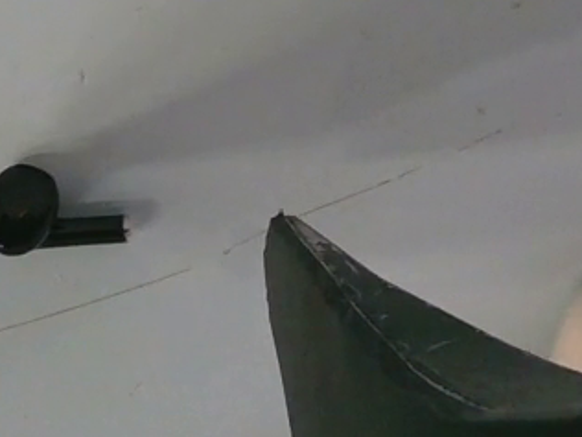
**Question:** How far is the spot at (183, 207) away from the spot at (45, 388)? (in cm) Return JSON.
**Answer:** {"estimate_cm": 5.9}

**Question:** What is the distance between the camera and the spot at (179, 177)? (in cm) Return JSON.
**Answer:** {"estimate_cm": 16.4}

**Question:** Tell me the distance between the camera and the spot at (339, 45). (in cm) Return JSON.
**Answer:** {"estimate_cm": 15.7}

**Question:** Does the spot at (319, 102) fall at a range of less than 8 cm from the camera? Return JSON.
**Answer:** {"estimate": false}

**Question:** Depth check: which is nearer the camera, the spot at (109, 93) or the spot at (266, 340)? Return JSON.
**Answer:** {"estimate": "spot at (109, 93)"}

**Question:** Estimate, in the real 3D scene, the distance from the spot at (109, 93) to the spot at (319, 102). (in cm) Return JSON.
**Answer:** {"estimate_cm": 4.2}

